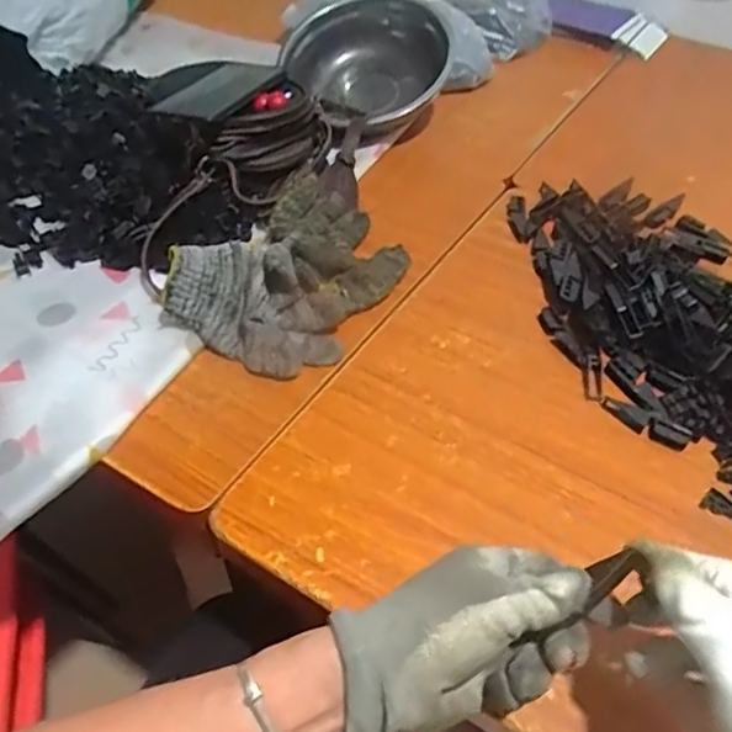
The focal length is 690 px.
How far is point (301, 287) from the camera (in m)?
0.590
